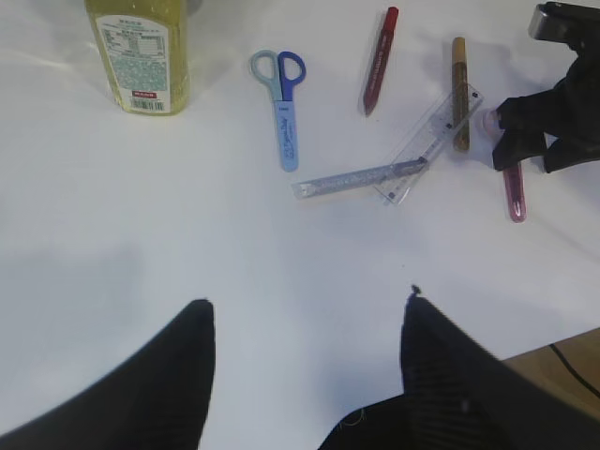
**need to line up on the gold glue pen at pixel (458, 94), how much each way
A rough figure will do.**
right by 155 mm and up by 13 mm

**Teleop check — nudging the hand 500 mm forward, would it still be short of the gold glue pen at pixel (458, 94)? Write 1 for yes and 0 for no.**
0

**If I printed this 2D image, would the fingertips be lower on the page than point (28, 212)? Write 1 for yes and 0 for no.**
1

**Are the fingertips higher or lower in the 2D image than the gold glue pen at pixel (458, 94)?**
lower

